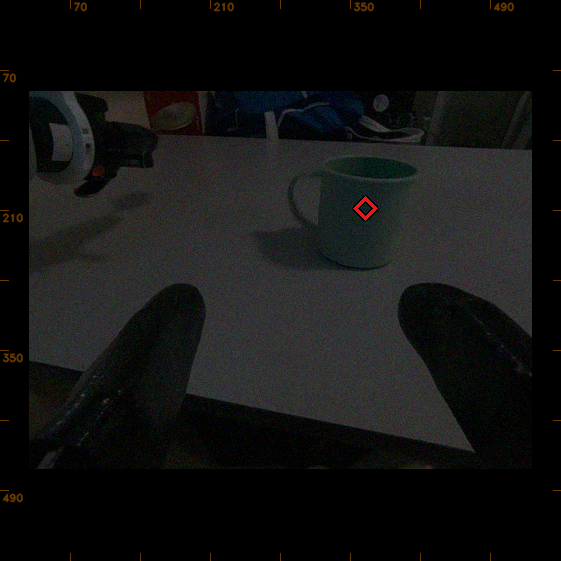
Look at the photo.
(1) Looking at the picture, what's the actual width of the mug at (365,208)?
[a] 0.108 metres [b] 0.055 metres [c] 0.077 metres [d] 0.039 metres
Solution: c
